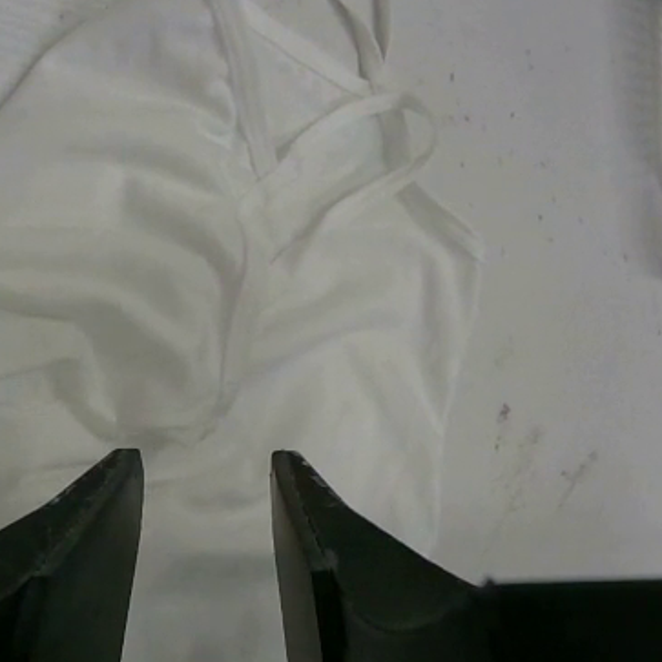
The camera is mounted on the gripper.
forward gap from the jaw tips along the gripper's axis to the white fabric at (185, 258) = 10 cm
